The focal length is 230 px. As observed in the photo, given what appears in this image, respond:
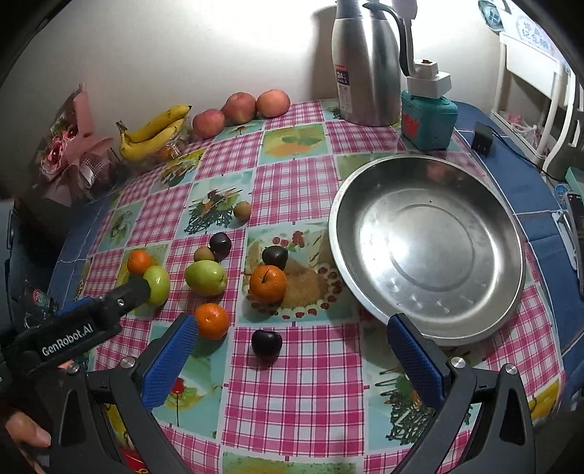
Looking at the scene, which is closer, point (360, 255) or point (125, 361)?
point (125, 361)

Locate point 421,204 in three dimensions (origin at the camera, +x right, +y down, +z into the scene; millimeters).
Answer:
(160, -57, 237)

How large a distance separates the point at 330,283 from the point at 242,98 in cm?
43.7

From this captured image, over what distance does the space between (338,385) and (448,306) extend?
0.416 ft

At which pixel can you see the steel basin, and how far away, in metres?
(475, 321), 0.146 metres

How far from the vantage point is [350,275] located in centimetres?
18.1

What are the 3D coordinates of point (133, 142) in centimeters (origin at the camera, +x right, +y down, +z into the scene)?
(-39.9, -27.4, 41.1)

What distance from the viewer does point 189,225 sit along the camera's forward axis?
30.3cm

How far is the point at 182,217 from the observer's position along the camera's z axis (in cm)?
31.6

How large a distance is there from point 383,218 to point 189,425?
11.93 inches

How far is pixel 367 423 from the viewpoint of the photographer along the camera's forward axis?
0.423 ft

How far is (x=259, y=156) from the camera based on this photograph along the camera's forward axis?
1.137 ft

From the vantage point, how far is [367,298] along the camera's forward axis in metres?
0.166

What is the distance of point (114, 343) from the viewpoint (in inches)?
8.74

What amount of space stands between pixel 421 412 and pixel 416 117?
0.359 meters

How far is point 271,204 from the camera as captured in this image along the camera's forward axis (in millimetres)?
286

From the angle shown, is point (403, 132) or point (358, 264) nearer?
point (358, 264)

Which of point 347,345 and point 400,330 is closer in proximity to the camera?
point 400,330
